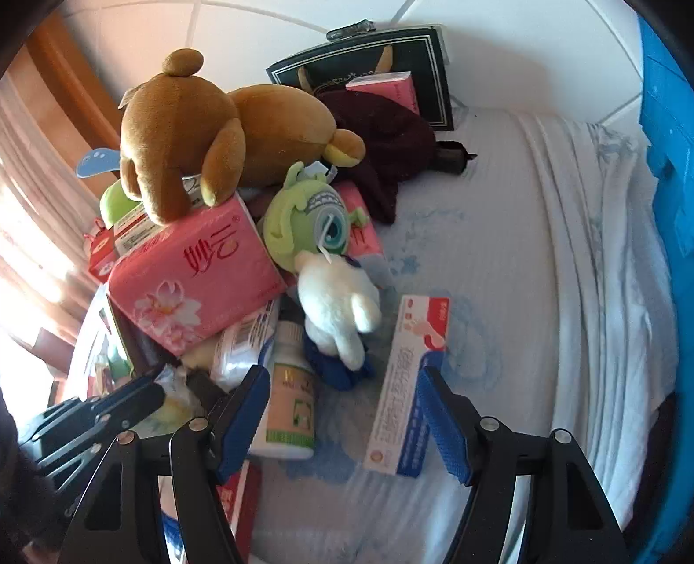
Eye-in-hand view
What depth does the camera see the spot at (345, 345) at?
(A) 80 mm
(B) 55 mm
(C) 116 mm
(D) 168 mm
D

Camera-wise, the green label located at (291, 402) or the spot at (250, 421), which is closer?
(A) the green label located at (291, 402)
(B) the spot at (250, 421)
B

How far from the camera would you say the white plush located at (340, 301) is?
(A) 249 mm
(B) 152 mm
B

